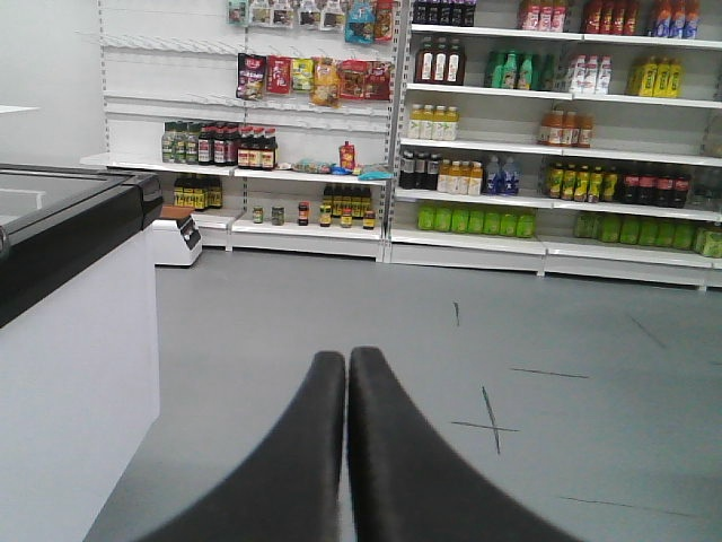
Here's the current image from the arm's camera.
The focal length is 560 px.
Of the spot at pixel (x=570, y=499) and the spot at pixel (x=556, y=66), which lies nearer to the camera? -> The spot at pixel (x=570, y=499).
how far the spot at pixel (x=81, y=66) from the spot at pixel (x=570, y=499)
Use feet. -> Approximately 11 ft.
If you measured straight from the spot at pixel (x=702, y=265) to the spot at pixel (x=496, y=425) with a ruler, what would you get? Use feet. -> Approximately 7 ft.
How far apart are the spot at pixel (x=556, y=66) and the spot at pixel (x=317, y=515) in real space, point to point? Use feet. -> Approximately 12 ft.
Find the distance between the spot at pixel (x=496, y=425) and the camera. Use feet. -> Approximately 6 ft.
